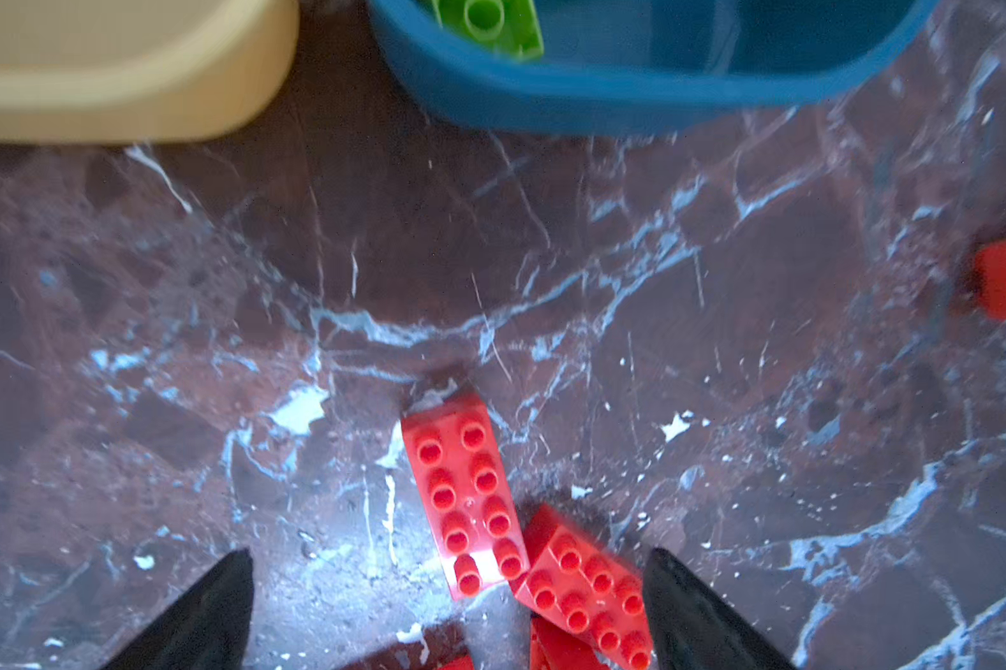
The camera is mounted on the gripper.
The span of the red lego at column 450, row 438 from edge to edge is 3.1 centimetres.
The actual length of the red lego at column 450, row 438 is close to 6.6 centimetres.
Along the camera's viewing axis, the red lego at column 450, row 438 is 15.4 centimetres out.
